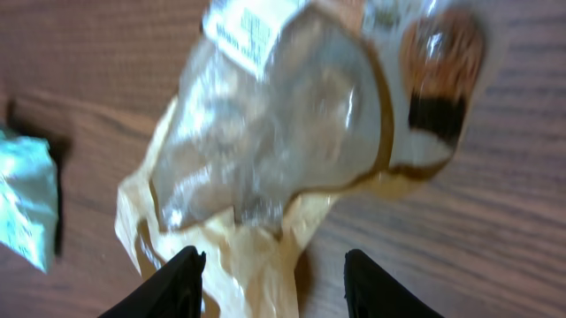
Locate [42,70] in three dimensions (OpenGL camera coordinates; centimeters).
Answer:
(-17.1, 6.3, -20.4)

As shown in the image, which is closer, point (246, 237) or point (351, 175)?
point (351, 175)

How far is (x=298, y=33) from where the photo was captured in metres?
0.137

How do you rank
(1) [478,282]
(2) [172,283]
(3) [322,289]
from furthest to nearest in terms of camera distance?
(3) [322,289] → (1) [478,282] → (2) [172,283]

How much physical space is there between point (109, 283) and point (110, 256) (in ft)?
0.087

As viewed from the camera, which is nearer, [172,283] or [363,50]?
[172,283]

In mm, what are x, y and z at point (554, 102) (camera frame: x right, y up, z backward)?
(108, 22, -112)

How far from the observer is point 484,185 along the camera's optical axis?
0.414ft

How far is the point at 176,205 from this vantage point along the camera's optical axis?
183 mm

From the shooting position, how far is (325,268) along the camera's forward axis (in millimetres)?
161

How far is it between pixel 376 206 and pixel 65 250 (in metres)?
0.254

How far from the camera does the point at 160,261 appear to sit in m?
0.201

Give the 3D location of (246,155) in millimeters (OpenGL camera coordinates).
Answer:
(-19, 1, -160)

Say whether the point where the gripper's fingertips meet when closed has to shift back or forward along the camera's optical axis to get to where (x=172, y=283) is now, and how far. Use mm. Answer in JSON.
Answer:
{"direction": "back", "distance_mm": 25}

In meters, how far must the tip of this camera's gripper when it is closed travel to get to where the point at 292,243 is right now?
0.070

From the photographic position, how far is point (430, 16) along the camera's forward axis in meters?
0.120

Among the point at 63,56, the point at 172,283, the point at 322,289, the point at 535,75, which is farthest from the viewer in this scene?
the point at 63,56

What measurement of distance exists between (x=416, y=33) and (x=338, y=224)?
0.323 ft

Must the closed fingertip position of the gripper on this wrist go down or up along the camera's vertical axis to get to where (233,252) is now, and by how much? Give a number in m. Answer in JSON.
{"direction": "down", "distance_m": 0.022}

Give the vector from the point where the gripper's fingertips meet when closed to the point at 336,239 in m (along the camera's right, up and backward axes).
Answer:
(0.031, -0.010, -0.060)

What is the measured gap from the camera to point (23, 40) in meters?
0.204

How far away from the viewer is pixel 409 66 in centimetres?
12.6

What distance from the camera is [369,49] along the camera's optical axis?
0.427 ft

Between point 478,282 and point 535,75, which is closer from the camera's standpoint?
point 535,75

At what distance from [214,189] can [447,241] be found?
0.126m

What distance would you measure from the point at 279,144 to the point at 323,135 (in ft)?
0.077
